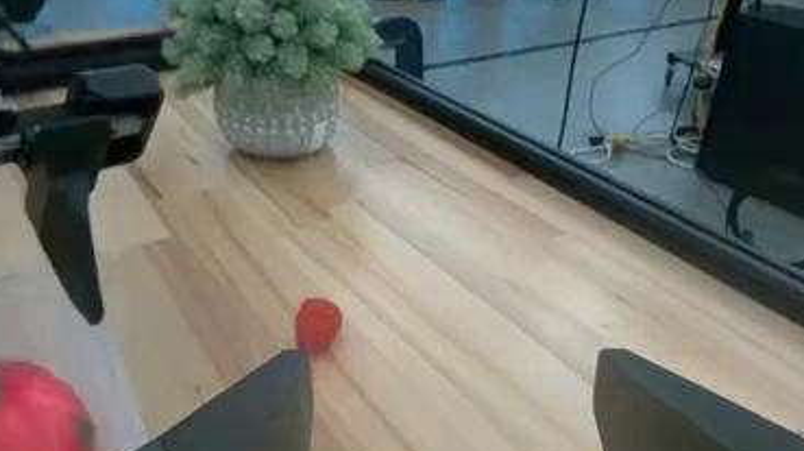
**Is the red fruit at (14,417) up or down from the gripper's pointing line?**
Down.

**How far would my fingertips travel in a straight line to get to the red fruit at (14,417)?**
Approximately 19.8 cm.

